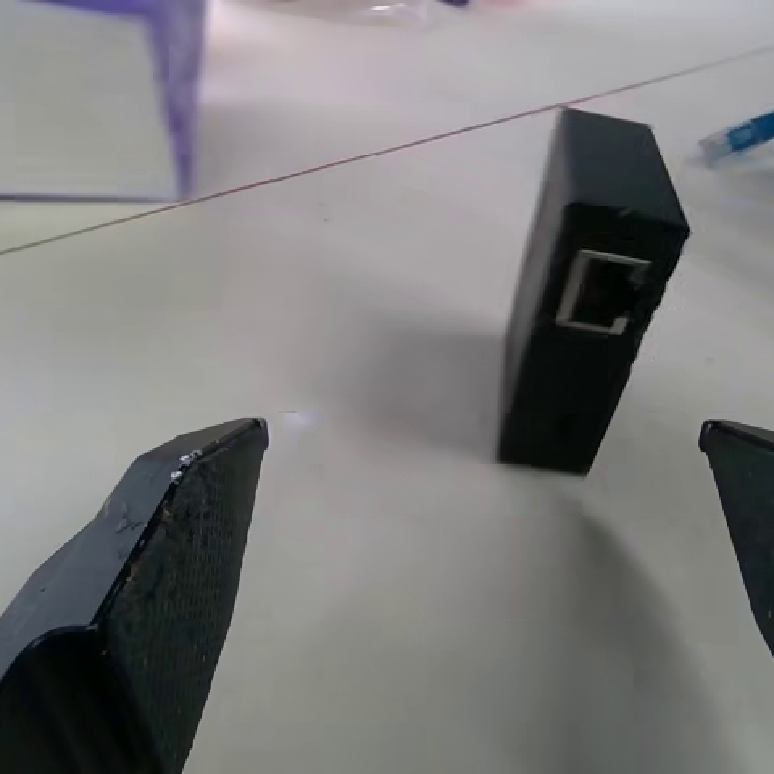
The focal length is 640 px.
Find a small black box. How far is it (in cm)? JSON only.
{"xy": [608, 234], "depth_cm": 9.9}
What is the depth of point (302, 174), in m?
0.219
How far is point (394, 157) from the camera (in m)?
0.235
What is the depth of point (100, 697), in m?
0.058
